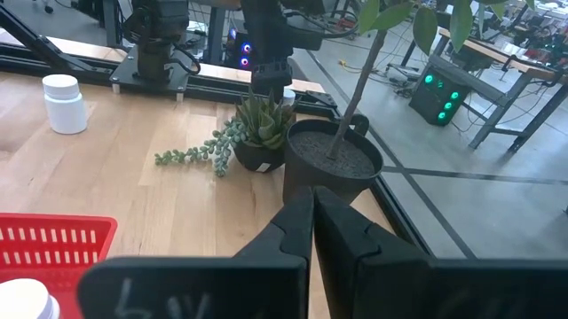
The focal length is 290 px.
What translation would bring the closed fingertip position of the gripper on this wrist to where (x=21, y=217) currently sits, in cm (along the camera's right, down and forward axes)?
(-21.5, 2.7, 11.5)

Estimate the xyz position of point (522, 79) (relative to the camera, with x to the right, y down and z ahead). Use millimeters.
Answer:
(2216, -743, 2641)

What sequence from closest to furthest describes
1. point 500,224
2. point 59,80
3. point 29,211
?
point 29,211 < point 59,80 < point 500,224

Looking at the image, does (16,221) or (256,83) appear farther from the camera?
(256,83)

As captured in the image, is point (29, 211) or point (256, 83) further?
point (256, 83)

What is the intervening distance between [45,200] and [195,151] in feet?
0.575

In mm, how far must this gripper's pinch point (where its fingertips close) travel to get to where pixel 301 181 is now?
222

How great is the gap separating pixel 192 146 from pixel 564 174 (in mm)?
4105

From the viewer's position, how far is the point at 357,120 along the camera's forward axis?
0.562 metres

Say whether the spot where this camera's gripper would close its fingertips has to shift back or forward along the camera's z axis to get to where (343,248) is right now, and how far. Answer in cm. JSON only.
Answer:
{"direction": "back", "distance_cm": 3.8}

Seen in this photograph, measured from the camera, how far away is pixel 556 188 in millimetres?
2734

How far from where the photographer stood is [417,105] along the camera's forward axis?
3.502 meters

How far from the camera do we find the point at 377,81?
13.301ft

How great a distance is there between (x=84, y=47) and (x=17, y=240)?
526 mm

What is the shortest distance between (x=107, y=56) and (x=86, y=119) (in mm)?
262

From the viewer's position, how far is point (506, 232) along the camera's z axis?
6.466 feet

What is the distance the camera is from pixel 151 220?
31.7cm

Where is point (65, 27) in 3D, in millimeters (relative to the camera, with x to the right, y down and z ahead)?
(-1924, -1170, 2519)

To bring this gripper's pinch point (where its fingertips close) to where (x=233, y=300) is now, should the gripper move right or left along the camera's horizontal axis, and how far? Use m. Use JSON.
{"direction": "left", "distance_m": 0.017}

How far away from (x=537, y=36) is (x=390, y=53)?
5.886 feet

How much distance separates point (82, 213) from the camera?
302 mm

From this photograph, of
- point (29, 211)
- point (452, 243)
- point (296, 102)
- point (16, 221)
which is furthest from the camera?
point (452, 243)

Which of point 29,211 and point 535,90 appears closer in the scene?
point 29,211

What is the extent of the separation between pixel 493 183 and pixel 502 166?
528 mm

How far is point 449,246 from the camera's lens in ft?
5.615

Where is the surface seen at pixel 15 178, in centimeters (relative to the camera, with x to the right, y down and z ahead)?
(-29.6, 2.1, 31.6)

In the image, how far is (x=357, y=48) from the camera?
4.837 m
